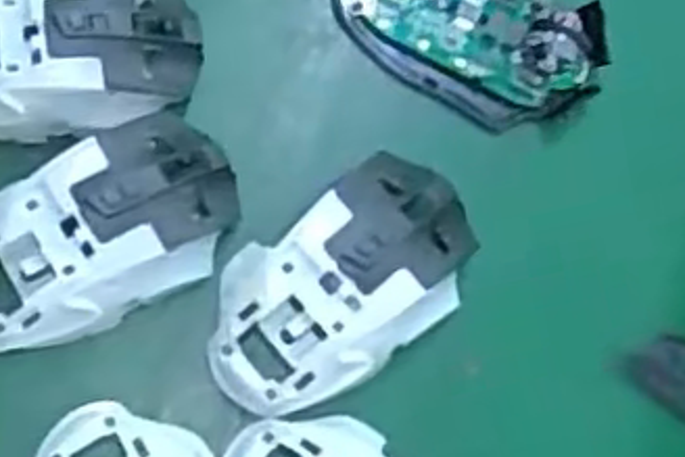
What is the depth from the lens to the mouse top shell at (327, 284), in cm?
48.6
